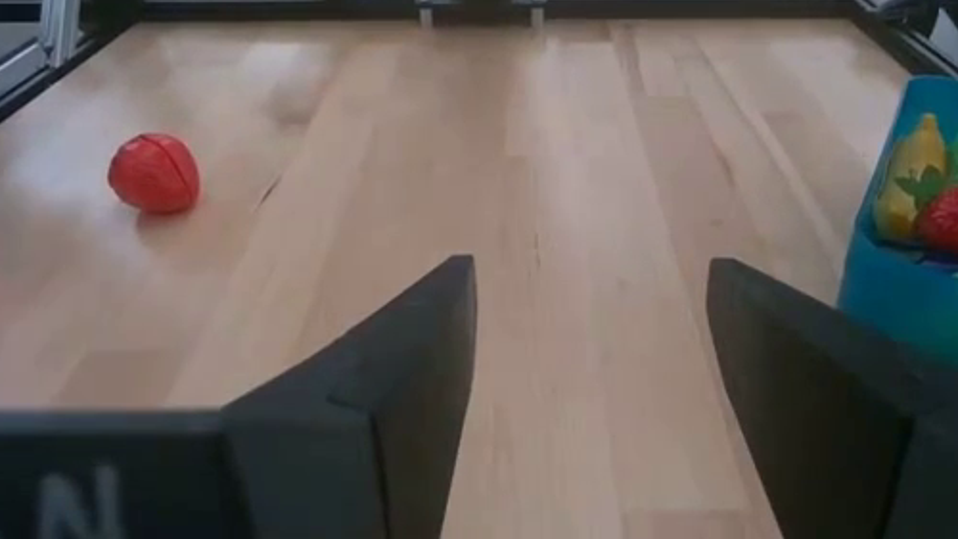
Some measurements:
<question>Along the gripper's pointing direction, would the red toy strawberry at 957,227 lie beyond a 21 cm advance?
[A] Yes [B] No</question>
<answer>B</answer>
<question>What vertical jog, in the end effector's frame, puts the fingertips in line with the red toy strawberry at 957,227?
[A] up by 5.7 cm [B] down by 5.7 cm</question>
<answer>B</answer>
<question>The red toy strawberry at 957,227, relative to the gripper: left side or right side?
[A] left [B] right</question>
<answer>B</answer>
